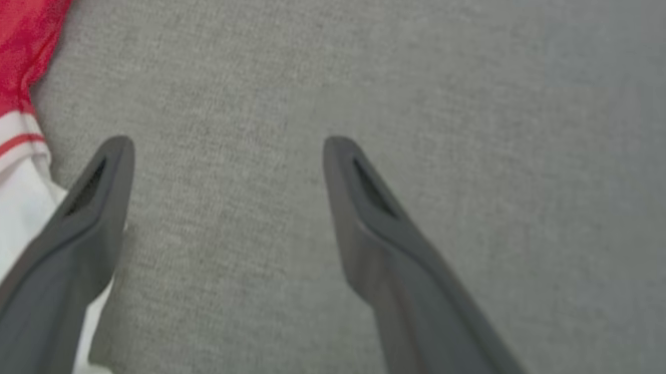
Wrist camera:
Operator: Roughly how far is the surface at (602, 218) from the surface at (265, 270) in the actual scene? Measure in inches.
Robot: 5.1
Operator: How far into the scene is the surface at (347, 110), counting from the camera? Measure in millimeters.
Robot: 202
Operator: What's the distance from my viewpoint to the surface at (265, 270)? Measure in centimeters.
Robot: 17.7
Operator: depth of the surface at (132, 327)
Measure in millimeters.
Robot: 163
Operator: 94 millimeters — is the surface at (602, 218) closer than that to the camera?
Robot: no
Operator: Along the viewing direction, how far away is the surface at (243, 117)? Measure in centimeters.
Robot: 19.1
